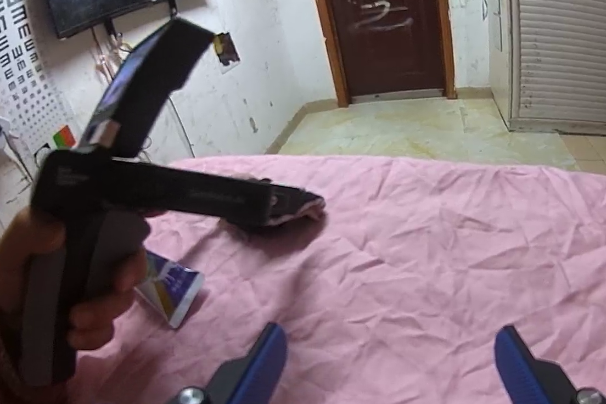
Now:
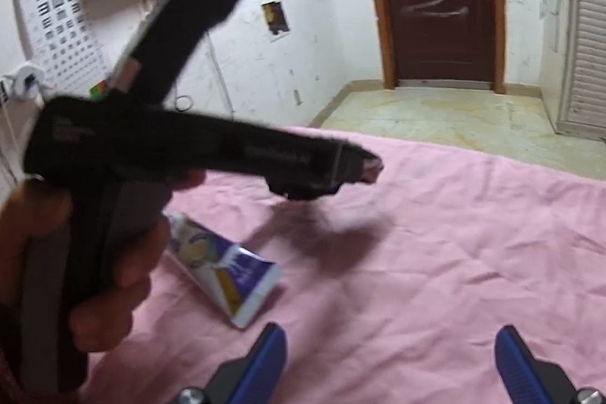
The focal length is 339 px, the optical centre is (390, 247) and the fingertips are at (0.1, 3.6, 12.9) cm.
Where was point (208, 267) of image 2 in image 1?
[149, 281]
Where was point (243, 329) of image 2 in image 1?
[176, 329]
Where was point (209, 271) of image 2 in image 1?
[150, 284]
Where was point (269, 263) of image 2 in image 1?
[195, 273]
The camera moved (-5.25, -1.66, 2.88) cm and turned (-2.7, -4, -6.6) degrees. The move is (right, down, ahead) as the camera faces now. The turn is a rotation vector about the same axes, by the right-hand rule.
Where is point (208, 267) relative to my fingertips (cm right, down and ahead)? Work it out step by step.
Match in image 1: (149, 281)
Lens distortion: significant, but it mostly cancels in the depth
Corrected for the turn = (149, 281) rotated by (2.7, 4, 6.6) degrees = (182, 239)
Parallax in y = 239 - 267 = -28 px
Pixels from centre = 239 - 247 = -8 px
Depth = (focal length × move down - pixels from centre × move ahead) / parallax = (339 × (-1.66) - (-8) × 2.88) / (-28) = (-562.74 - (-23.04)) / (-28) = -539.7 / (-28) = 19.3 cm
Right of the camera ≈ -11.6 cm
Down from the camera ≈ 1.3 cm
From the fingertips = (right, down, depth) - fingertips = (-11.6, 1.3, 19.3) - (0.1, 3.6, 12.9) = (-11.7, -2.3, 6.4) cm
Between the fingers? no
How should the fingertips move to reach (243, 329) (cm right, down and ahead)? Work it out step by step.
Match in image 1: (176, 329)
Lens distortion: too large to triangulate
Depth by eye ≈ 17.6 cm
Right of the camera ≈ -8.4 cm
Down from the camera ≈ 4.7 cm
From the fingertips = (right, down, depth) - fingertips = (-8.4, 4.7, 17.6) - (0.1, 3.6, 12.9) = (-8.5, 1.1, 4.7) cm
Between the fingers? no
